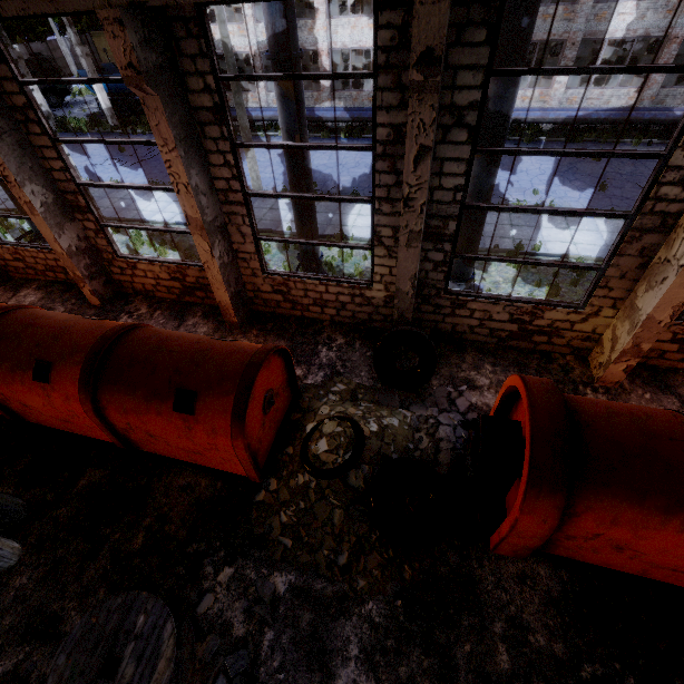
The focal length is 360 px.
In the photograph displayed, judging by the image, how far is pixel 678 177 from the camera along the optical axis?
220 inches

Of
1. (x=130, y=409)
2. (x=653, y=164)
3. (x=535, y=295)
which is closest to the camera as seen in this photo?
(x=130, y=409)

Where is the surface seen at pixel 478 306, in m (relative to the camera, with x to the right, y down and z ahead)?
(3.11, -0.81, 8.19)

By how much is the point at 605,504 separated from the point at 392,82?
671cm

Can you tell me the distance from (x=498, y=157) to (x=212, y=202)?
19.3 ft

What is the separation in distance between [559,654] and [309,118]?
25611 mm

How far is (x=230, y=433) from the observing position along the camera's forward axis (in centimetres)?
574

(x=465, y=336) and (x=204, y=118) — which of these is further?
(x=465, y=336)

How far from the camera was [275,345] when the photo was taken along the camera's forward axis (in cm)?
642

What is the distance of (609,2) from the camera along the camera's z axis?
17336 millimetres

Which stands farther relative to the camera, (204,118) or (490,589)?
(204,118)

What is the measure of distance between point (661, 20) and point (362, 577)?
89.0 feet

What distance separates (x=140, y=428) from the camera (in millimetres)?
6351

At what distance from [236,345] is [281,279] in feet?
10.5

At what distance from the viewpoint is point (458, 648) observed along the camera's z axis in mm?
5044

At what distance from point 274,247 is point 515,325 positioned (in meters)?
8.91

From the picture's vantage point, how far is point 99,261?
10.2 metres

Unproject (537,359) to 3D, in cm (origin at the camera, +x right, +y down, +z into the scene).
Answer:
(460, 40, 847)

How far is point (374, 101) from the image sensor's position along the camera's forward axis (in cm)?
586

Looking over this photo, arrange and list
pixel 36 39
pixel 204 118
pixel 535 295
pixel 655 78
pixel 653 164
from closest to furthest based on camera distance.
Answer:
pixel 204 118, pixel 535 295, pixel 653 164, pixel 655 78, pixel 36 39

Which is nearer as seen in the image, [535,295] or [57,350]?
[57,350]

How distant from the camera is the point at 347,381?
831cm

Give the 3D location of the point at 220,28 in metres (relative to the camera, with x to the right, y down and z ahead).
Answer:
(-4.45, -11.44, 12.85)
